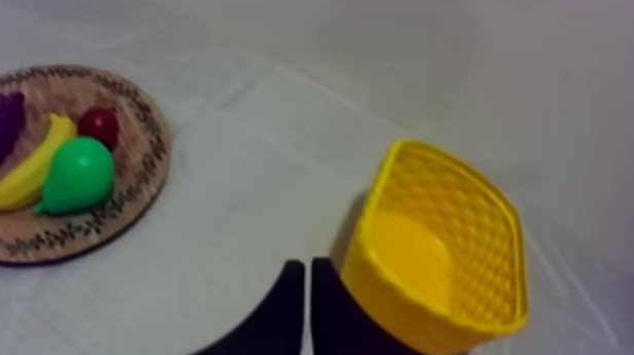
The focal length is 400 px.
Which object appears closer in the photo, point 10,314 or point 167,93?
point 10,314

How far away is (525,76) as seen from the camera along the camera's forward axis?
55.0cm

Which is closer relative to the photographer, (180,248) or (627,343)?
(180,248)

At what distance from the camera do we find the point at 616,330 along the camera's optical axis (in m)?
0.49

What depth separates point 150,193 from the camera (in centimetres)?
37.6

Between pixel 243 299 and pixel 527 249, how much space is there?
0.44 meters

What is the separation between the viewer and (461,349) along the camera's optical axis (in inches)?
12.47

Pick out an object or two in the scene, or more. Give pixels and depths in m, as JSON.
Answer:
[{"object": "basket", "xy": [440, 255], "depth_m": 0.473}]

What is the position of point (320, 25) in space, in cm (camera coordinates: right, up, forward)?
(0.5, 25.4, 62.9)

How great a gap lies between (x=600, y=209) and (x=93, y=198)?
2.577 feet

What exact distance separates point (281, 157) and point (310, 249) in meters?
0.14

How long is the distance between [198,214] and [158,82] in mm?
236

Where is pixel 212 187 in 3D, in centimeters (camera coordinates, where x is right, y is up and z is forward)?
(-11.4, -1.1, 42.7)

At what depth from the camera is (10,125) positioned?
339mm

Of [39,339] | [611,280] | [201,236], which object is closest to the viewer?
[39,339]

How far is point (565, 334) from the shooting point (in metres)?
0.45

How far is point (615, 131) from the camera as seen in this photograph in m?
0.53

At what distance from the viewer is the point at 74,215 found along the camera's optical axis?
0.33 metres
